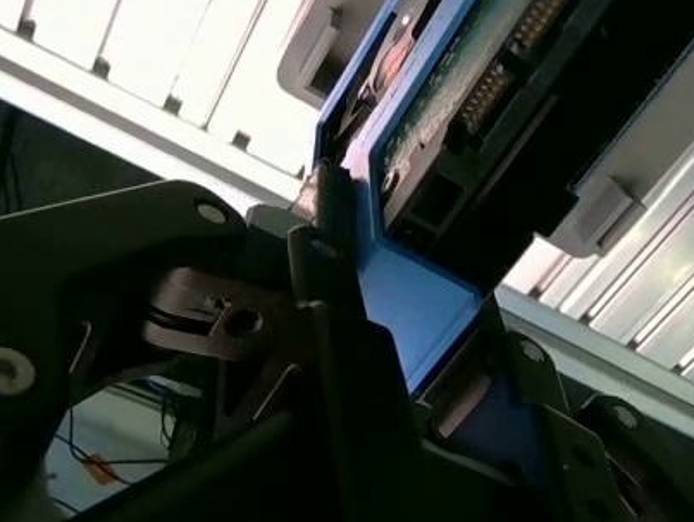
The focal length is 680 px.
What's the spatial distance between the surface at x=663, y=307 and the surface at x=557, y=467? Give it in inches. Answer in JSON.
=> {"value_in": 14.7}
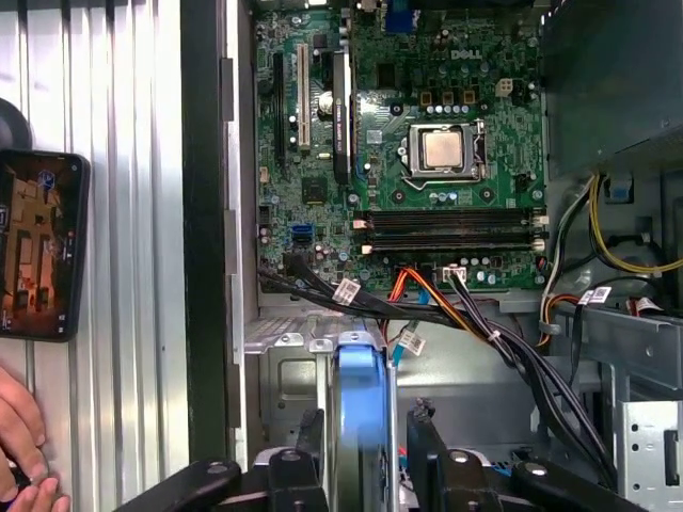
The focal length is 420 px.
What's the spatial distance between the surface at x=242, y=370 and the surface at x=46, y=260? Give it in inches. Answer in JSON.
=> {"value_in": 10.5}
